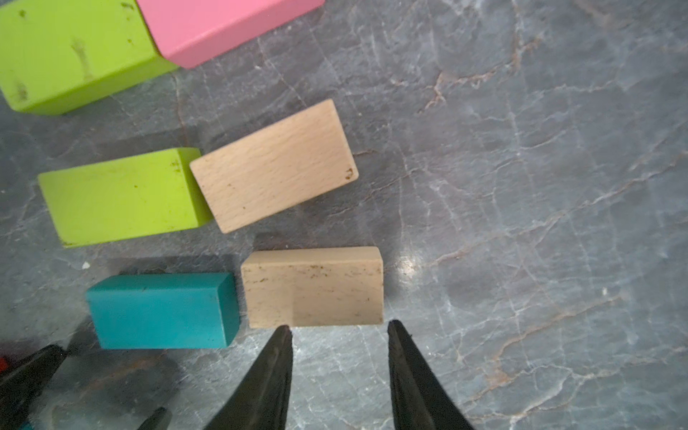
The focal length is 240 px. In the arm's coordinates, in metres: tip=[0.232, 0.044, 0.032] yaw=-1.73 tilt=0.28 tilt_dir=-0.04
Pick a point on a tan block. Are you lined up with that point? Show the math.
Tan block: at (304, 287)
Where the gripper would land: (340, 327)
Error right in the image ≈ -0.015 m
Error up in the image ≈ 0.017 m
Image right, in the arm's axes = (cos(yaw), sin(yaw)) = (cos(-1.73), sin(-1.73)) = (-0.159, -0.987)
Image up, in the arm's axes = (-sin(yaw), cos(yaw)) = (0.987, -0.159)
Move = error right * image right + error up * image up = -0.015 * (-0.159, -0.987) + 0.017 * (0.987, -0.159) = (0.019, 0.012) m
New position = tip + move = (0.232, 0.044) + (0.019, 0.012) = (0.251, 0.056) m
Distance to move = sqrt(0.019^2 + 0.012^2) = 0.022 m
Lined up (within 0.02 m)? 0.022 >= 0.02, so no
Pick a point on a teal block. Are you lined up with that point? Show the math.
Teal block: at (149, 311)
Where the gripper would land: (340, 327)
Error right in the image ≈ -0.087 m
Error up in the image ≈ 0.003 m
Image right, in the arm's axes = (cos(yaw), sin(yaw)) = (cos(-1.73), sin(-1.73)) = (-0.159, -0.987)
Image up, in the arm's axes = (-sin(yaw), cos(yaw)) = (0.987, -0.159)
Move = error right * image right + error up * image up = -0.087 * (-0.159, -0.987) + 0.003 * (0.987, -0.159) = (0.017, 0.085) m
New position = tip + move = (0.232, 0.044) + (0.017, 0.085) = (0.249, 0.129) m
Distance to move = sqrt(0.017^2 + 0.085^2) = 0.087 m
Lined up (within 0.02 m)? 0.087 >= 0.02, so no
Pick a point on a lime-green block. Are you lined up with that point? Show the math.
Lime-green block: at (137, 196)
Where the gripper would land: (340, 327)
Error right in the image ≈ -0.081 m
Error up in the image ≈ 0.054 m
Image right, in the arm's axes = (cos(yaw), sin(yaw)) = (cos(-1.73), sin(-1.73)) = (-0.159, -0.987)
Image up, in the arm's axes = (-sin(yaw), cos(yaw)) = (0.987, -0.159)
Move = error right * image right + error up * image up = -0.081 * (-0.159, -0.987) + 0.054 * (0.987, -0.159) = (0.066, 0.071) m
New position = tip + move = (0.232, 0.044) + (0.066, 0.071) = (0.298, 0.115) m
Distance to move = sqrt(0.066^2 + 0.071^2) = 0.097 m
Lined up (within 0.02 m)? 0.097 >= 0.02, so no
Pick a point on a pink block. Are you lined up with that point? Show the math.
Pink block: at (199, 29)
Where the gripper would land: (340, 327)
Error right in the image ≈ -0.048 m
Error up in the image ≈ 0.108 m
Image right, in the arm's axes = (cos(yaw), sin(yaw)) = (cos(-1.73), sin(-1.73)) = (-0.159, -0.987)
Image up, in the arm's axes = (-sin(yaw), cos(yaw)) = (0.987, -0.159)
Move = error right * image right + error up * image up = -0.048 * (-0.159, -0.987) + 0.108 * (0.987, -0.159) = (0.114, 0.030) m
New position = tip + move = (0.232, 0.044) + (0.114, 0.030) = (0.346, 0.074) m
Distance to move = sqrt(0.114^2 + 0.030^2) = 0.118 m
Lined up (within 0.02 m)? 0.118 >= 0.02, so no
